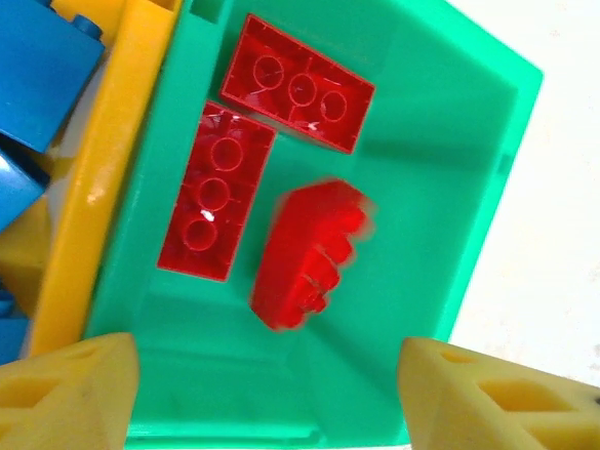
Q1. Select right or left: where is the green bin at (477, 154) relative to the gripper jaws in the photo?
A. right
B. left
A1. A.

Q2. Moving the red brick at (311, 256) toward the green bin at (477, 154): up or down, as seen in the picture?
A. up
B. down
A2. A.

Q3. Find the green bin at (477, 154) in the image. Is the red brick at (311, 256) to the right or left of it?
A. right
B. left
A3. B.

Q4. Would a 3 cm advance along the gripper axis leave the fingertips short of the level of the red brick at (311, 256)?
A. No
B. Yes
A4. B.

